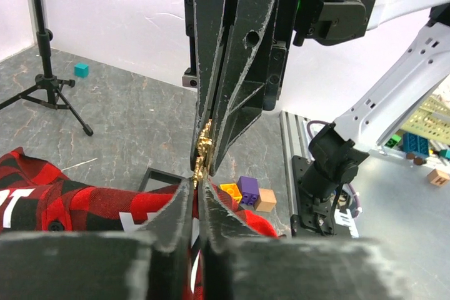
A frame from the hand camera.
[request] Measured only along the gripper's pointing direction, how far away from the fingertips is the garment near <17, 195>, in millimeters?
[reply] About 46 mm.
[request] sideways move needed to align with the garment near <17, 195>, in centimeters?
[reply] 16.6 cm to the left.
